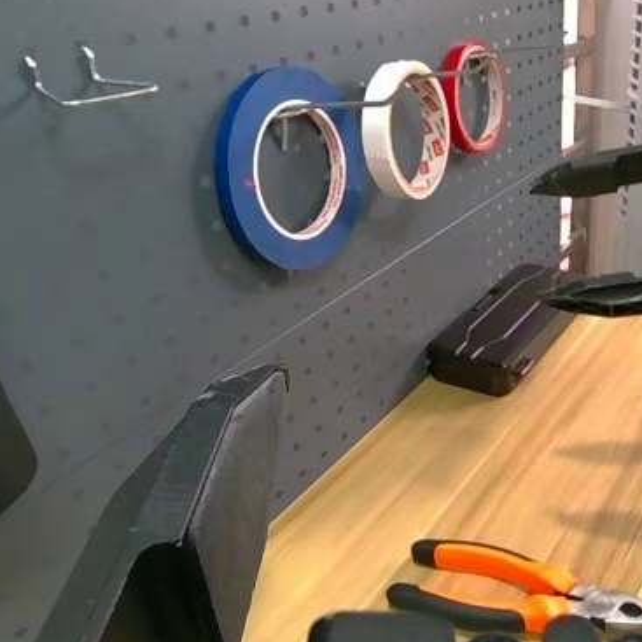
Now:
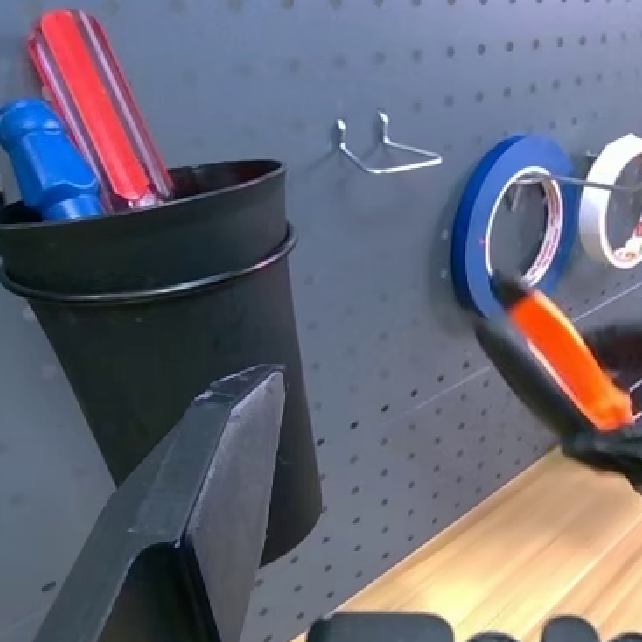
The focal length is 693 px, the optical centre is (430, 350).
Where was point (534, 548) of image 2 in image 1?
[388, 500]
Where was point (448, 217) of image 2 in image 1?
[205, 162]
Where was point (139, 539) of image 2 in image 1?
on the gripper
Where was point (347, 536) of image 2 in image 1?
hidden
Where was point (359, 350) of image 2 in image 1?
[128, 319]
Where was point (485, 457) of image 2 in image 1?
[322, 419]
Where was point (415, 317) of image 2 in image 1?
[192, 275]
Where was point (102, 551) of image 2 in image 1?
on the gripper
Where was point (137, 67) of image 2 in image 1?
out of view
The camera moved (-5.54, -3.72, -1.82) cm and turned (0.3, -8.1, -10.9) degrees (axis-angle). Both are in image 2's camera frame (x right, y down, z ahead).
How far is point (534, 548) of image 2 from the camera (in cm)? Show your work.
Match in image 1: (388, 500)
Lens distortion: small
Without the rotation = (388, 500) rotated by (-0.3, 8.1, 10.9) degrees = (458, 502)
Shift in x = 458 - 534 = -76 px
Pixels from centre = 458 - 430 = 28 px
Depth = (focal length * move right - pixels from centre * move ahead) / shift = (693 * (-5.54) - 28 * (-1.82)) / (-76) = (-3839.22 - (-50.96)) / (-76) = -3788.26 / (-76) = 49.8 cm
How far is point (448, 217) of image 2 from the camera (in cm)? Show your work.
Match in image 1: (205, 162)
Lens distortion: small
Without the rotation = (205, 162) rotated by (-0.3, 8.1, 10.9) degrees = (346, 143)
Shift in x = 346 - 448 = -102 px
Pixels from centre = 346 - 430 = -84 px
Depth = (focal length * move right - pixels from centre * move ahead) / shift = (693 * (-5.54) - (-84) * (-1.82)) / (-102) = (-3839.22 - 152.88) / (-102) = -3992.1 / (-102) = 39.1 cm
